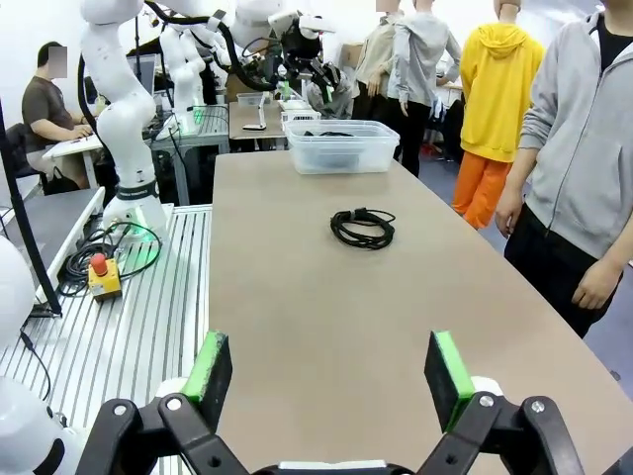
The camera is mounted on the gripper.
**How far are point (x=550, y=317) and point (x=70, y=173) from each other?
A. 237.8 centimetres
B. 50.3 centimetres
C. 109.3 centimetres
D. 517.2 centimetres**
A

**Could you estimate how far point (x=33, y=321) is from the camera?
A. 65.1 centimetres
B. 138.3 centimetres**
A

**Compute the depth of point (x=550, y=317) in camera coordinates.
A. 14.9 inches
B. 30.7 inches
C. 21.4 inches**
C

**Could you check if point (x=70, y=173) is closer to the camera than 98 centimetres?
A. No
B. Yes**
A

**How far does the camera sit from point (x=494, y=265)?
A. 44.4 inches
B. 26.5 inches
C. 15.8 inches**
B

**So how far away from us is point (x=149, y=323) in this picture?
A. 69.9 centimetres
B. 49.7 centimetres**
A

